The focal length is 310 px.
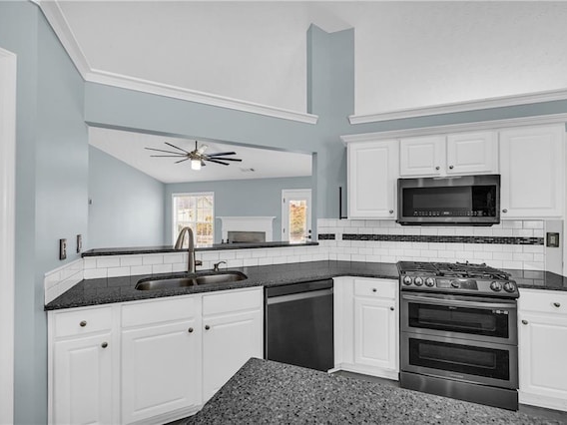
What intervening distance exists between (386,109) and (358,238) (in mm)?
2275

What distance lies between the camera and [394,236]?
320 cm

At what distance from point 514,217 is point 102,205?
7.34m

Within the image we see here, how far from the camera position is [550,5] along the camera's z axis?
8.60 ft

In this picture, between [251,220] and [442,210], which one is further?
[251,220]

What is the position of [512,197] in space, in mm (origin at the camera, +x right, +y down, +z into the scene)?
(1926, -130, 2533)

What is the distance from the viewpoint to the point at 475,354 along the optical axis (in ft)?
7.41

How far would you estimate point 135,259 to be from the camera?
2.51 m

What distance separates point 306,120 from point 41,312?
2737mm

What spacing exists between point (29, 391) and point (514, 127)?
12.2ft

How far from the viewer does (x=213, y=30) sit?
3186mm

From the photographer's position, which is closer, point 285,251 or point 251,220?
point 285,251

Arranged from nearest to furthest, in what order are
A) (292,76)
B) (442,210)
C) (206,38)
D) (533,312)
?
(533,312)
(442,210)
(206,38)
(292,76)

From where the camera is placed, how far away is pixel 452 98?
4.07 m

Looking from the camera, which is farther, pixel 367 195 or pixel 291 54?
pixel 291 54

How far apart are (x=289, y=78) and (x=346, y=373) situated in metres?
3.48

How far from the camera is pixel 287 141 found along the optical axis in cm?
324

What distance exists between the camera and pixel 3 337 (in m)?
1.52

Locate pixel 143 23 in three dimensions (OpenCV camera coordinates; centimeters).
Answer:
(-136, -184, 305)

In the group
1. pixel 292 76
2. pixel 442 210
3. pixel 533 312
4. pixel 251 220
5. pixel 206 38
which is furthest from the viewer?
pixel 251 220

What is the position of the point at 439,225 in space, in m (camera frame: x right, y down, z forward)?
(1.48, 0.13, 2.87)

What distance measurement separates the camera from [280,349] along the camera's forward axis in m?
2.38

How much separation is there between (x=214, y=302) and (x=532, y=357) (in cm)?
231
